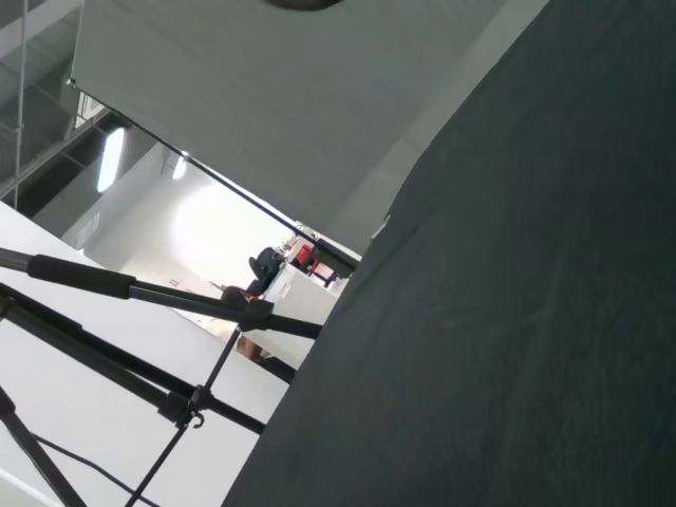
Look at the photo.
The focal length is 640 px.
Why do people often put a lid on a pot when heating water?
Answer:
A lid keeps the heat in so the water boils sooner.
How far from the camera would you say pixel <613, 147> is? (in centimeters) Don't use digits.
Answer:
Twenty-seven centimetres
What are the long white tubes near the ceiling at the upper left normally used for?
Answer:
They are normally used to light up a room.
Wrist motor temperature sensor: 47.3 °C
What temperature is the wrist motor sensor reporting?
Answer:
47.3 °C
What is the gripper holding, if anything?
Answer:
Nothing that can be seen
In terms of distance to the camera, which is greater: the spot located at <135, 362> or pixel <275, 242>?
Answer:
Pixel <275, 242>
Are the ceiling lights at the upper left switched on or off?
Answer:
They are switched on.
